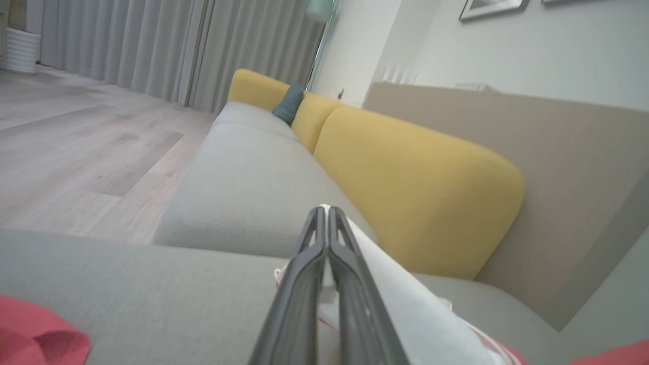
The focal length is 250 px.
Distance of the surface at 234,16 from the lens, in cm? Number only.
296.1
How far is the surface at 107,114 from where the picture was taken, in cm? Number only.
184.3
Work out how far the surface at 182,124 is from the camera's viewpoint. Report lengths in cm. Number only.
232.5
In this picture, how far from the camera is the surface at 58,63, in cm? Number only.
261.6
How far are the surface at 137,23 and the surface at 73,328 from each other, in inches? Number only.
149.5
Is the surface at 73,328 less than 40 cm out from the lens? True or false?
true
